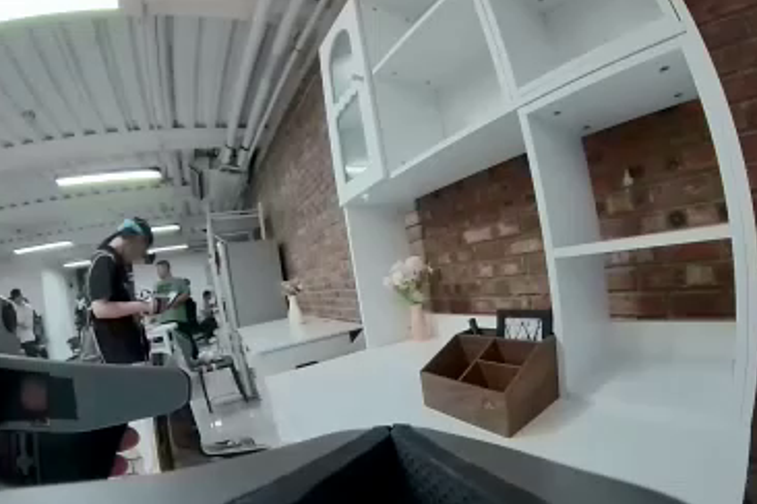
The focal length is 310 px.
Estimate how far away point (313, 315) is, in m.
2.531
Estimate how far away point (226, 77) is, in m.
2.326
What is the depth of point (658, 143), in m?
0.519
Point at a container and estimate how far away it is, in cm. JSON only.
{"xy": [495, 379], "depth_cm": 48.7}
